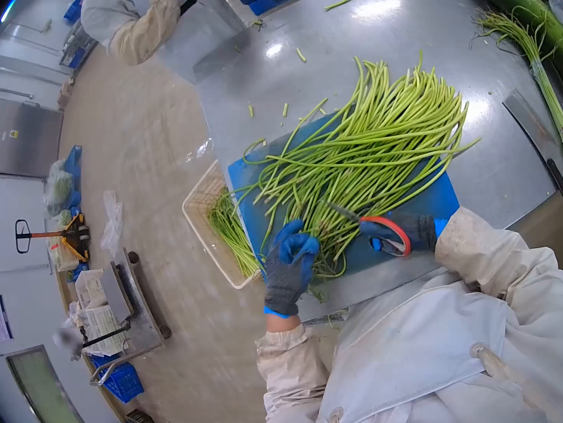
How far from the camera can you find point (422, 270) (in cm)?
42.9

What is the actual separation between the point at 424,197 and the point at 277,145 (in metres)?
0.343

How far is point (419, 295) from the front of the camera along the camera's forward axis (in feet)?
0.844

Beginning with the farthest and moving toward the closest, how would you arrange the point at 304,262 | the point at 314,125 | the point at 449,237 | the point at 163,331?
1. the point at 163,331
2. the point at 314,125
3. the point at 304,262
4. the point at 449,237

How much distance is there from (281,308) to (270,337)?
5.5 cm

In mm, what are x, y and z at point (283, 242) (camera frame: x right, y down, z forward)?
(2, 49, 381)

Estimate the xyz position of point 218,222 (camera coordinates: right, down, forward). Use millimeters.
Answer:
(-390, 65, 1433)

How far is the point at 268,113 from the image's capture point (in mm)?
578

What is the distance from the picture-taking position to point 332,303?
1.670ft

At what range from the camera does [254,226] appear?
21.70 inches

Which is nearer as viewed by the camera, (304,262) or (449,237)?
(449,237)

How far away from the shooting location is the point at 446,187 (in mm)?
396

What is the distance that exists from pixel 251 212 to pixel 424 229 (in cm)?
37.8

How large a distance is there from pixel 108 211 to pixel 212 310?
183.9 cm

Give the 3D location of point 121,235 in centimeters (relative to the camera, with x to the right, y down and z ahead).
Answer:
(-187.4, 25.5, 227.7)

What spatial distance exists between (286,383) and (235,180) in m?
0.461

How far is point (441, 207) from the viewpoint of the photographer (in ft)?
1.290

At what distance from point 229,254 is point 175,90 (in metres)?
1.719

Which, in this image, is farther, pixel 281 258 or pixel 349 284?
pixel 349 284

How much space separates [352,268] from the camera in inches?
18.89

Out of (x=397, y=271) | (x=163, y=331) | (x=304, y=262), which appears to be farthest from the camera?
(x=163, y=331)

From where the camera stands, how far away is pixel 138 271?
205.5cm

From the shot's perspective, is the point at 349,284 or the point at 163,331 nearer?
the point at 349,284
